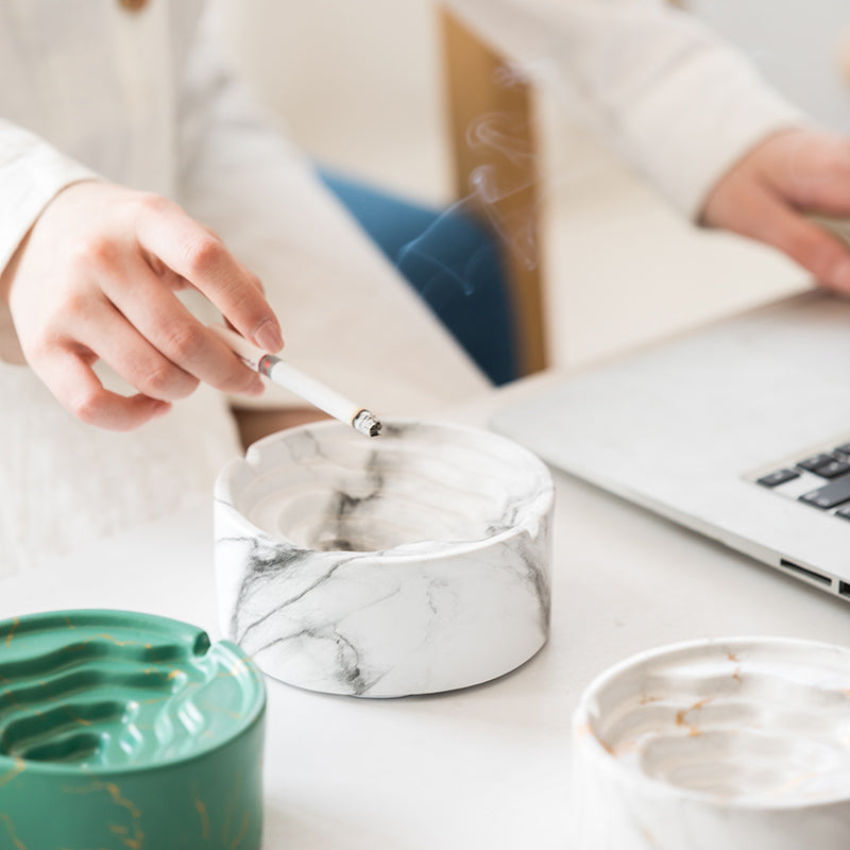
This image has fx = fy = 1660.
Q: What does the white marble ashtray located at 385,558 measure across, in cm? No need to be exact.
A: 12 centimetres
Q: Whats the length of the terraced ashtray rim located at 374,444
(in cm) No need to be exact.
A: 12 centimetres
Q: Before I go further, how long is the cigarette located at 299,384, in cm? No need to be exact.
A: 7 centimetres
Q: What's the distance to the terraced ashtray rim located at 374,444 from the camera position, in cm? No need to be exact.
A: 65 centimetres
